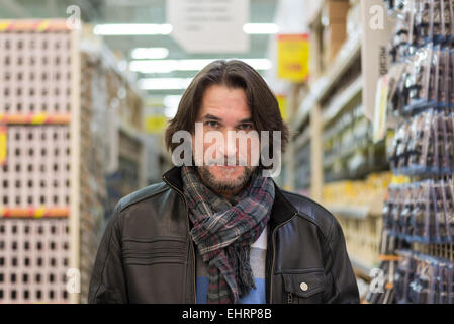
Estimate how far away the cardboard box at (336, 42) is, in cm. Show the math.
Opposite edges: (329, 25), (329, 64)
True size ~ 29.5 cm
Apparent size = 64 - 25 = 39 px
Focal length ~ 490 px
Depth = focal length * true size / apparent size = 490 * 29.5 / 39 = 370.6 cm
